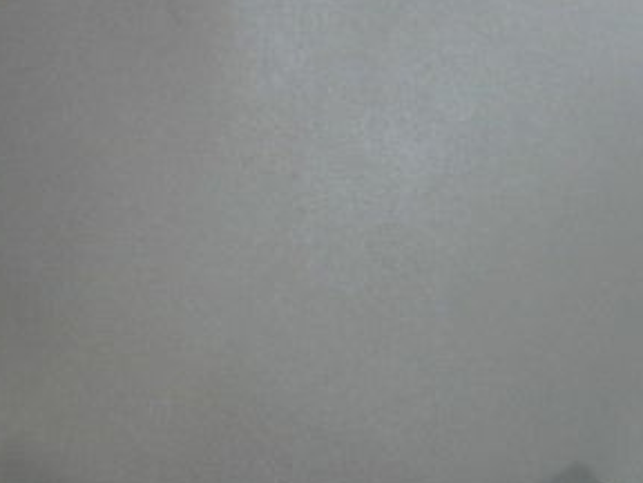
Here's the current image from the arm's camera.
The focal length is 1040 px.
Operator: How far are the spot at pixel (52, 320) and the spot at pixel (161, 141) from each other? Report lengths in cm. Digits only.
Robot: 6.1
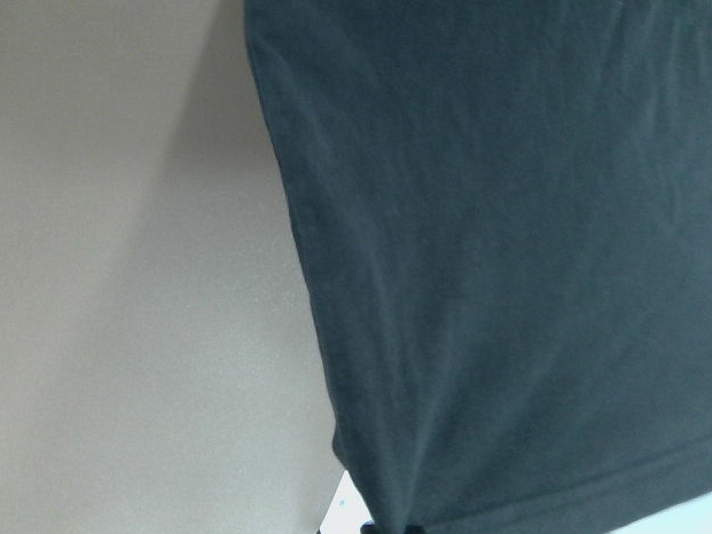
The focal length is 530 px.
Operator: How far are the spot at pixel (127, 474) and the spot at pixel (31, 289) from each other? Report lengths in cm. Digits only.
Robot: 12.4
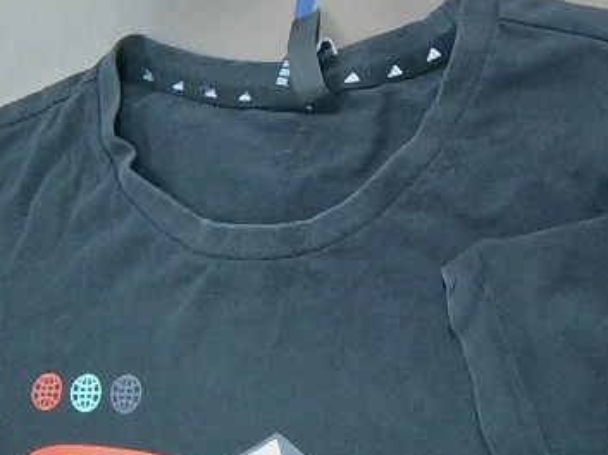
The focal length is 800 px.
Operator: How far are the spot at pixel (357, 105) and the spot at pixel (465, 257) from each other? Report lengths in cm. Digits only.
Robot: 9.1
